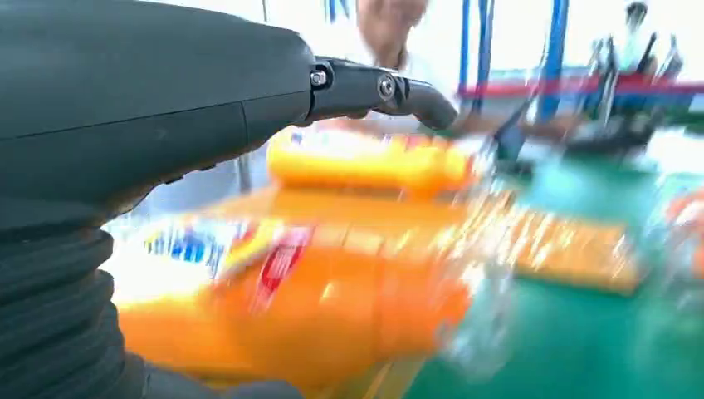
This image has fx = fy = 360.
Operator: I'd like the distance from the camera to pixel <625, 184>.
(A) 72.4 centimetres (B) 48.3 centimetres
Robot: B
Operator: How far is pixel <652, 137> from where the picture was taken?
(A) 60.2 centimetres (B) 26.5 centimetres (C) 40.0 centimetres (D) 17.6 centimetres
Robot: A
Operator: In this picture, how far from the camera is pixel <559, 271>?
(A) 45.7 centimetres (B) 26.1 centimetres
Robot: B
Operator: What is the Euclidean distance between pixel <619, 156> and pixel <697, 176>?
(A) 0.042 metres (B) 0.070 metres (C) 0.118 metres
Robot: C
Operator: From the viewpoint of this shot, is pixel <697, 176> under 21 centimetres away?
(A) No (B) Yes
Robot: A
